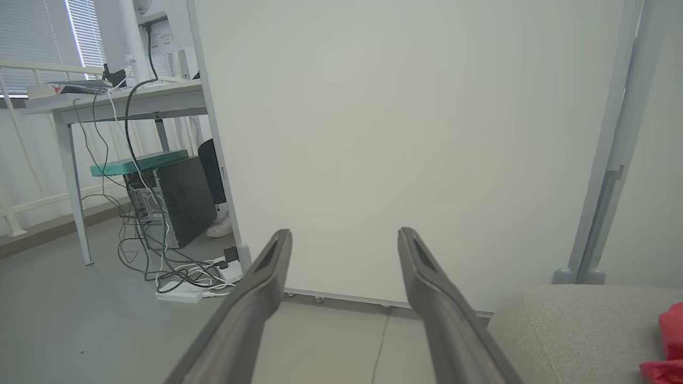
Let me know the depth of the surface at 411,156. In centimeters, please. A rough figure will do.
From where the picture was taken, the surface at 411,156 is about 67 centimeters away.
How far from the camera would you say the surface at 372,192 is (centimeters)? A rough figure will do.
In this image, the depth of the surface at 372,192 is roughly 72 centimeters.
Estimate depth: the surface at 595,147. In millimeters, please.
The surface at 595,147 lies at roughly 562 millimeters from the camera.
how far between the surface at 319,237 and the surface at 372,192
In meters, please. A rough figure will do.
The distance of the surface at 319,237 from the surface at 372,192 is about 0.22 meters.
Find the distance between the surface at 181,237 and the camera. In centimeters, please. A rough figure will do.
Seen from the camera, the surface at 181,237 lies at a depth of 149 centimeters.
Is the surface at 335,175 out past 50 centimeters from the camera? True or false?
True.
